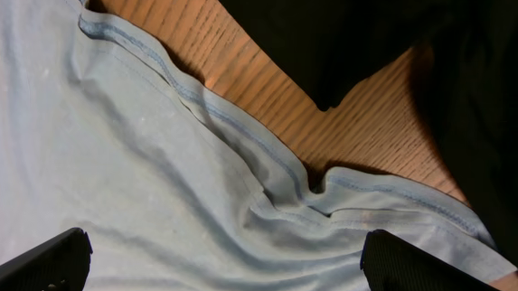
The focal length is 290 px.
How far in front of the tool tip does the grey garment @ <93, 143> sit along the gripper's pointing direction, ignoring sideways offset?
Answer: 144 mm
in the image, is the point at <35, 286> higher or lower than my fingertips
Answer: lower
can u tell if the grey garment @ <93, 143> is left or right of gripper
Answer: left
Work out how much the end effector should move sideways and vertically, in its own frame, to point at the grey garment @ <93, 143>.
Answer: 110 mm to the left; 33 mm down
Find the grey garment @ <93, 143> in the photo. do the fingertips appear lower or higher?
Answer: lower
